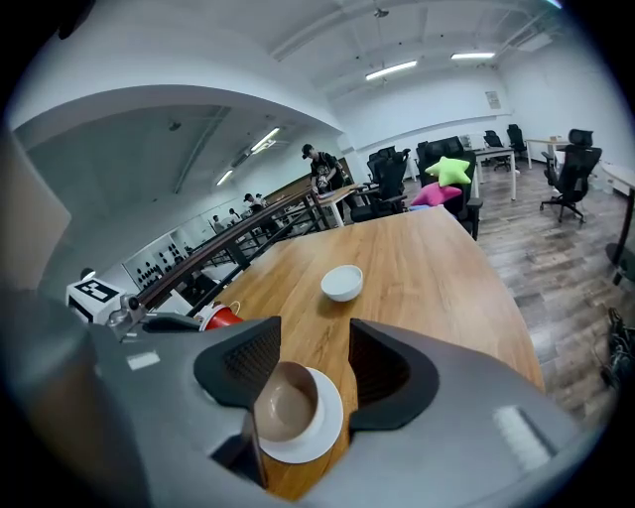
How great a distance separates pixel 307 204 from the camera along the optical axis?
6.437ft

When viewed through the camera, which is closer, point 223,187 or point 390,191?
point 390,191

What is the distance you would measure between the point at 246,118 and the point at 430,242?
4.82m

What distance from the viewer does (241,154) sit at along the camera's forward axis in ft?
14.98

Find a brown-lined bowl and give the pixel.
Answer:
(284, 405)

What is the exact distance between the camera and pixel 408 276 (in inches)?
12.64

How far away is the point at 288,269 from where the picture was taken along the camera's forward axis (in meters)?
0.61

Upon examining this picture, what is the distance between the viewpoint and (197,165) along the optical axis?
387.8 centimetres

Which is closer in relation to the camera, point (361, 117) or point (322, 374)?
point (322, 374)

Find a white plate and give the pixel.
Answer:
[324, 418]

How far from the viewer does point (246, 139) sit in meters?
4.08

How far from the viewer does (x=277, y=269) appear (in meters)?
0.66

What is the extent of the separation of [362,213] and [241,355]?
187.8 centimetres

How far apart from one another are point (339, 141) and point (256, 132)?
2.71 meters

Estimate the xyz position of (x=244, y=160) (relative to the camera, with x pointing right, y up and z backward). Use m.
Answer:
(-2.568, 3.133, -4.537)

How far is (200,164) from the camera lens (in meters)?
3.93

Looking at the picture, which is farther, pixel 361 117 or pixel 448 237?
pixel 361 117

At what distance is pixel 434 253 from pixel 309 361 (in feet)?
1.29

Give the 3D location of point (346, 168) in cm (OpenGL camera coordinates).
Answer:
(101.7, 283.5, -483.7)
